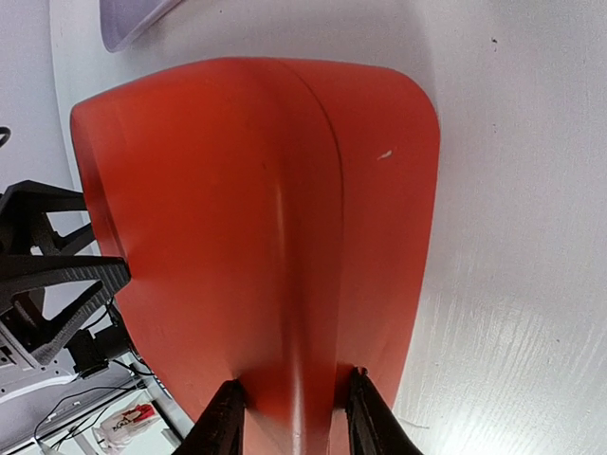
- Of the point at (274,14) and the point at (288,321), which has the smaller depth? Use a full sentence.
- In the comparison between the point at (274,14) and the point at (288,321), the closer to the camera is the point at (288,321).
- I want to know how far the point at (288,321) is from the point at (413,244). Use a full sentence.
- As the crow flies, the point at (288,321) to the point at (413,244) is 50 mm.
- Estimate the real-world distance between the point at (517,208) and the point at (274,14). Use a full sentence.
- The real-world distance between the point at (517,208) and the point at (274,14) is approximately 111 mm.
- Find the depth of the point at (517,208). Use a full sentence.
- Along the camera's viewing axis, the point at (517,208) is 78 mm out.
- What's the range from the camera to the point at (441,51)? Tell me briefly.
- The point at (441,51) is at a depth of 78 mm.
- Guess how far the point at (357,284) is from the lens. Tell me briefly.
- The point at (357,284) sits 76 mm from the camera.
- what is distance of the point at (413,244) to the camera
Use a full sentence.
- The camera sees the point at (413,244) at a depth of 95 mm.
